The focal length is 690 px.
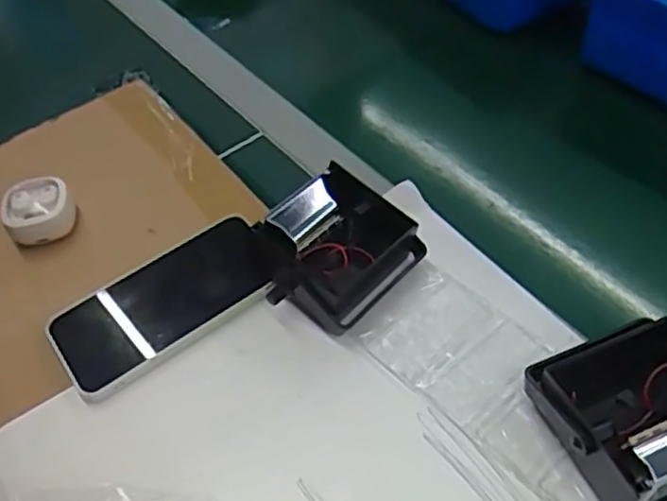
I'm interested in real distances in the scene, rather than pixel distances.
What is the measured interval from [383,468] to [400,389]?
5.0cm

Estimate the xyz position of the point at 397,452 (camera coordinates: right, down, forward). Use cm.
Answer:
(3.7, 11.8, 40.6)

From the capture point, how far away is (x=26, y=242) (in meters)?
0.530

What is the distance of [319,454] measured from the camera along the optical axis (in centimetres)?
40.8

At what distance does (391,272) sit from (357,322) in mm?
49

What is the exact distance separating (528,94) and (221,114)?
344 mm

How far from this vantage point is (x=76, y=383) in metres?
0.444

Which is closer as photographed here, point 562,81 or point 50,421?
point 50,421

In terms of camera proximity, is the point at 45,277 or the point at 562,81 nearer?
the point at 45,277

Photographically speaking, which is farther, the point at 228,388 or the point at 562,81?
the point at 562,81

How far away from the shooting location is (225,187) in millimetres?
541

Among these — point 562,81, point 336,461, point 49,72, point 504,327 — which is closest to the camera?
point 336,461

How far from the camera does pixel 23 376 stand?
0.461 m

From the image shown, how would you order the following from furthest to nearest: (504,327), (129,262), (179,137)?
1. (179,137)
2. (129,262)
3. (504,327)

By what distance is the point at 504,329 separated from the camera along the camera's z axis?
45.5cm

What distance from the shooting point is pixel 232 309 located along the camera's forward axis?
18.33 inches

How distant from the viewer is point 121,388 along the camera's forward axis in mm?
441

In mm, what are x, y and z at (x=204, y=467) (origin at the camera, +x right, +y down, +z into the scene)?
(-75, 127, 405)

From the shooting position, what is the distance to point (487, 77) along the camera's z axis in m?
0.756

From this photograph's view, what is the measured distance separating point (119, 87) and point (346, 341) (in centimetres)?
37.0

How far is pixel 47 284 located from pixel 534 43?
0.528 metres

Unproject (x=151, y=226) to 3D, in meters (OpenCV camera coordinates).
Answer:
(-0.140, -0.019, 0.533)

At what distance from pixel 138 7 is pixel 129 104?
234mm
